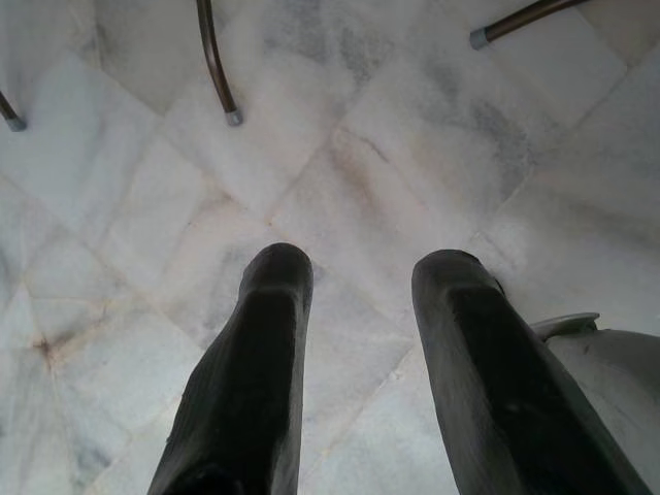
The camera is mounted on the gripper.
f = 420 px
Prompt: Need depth of the point at (x=332, y=299) from the camera. Give it in cm. Digits only.
Response: 63.5

Prompt: I want to know how far the point at (x=182, y=407) is from the camera. Give it in cm. Digits only.
Response: 7.0

Prompt: Figure out whether the point at (x=56, y=275) or the point at (x=340, y=101) is nearer the camera.
Response: point at (x=340, y=101)

Prompt: Depth difference? the point at (x=97, y=20) vs. the point at (x=633, y=109). Give it in cm. Digits only.
Response: 18.5

Prompt: Compute the norm of the vector from the point at (x=633, y=109) to the point at (x=182, y=407). Give it in cm. Digits only.
Response: 66.4

Prompt: depth of the point at (x=354, y=213)
Give it in cm. Digits only.
Response: 62.5

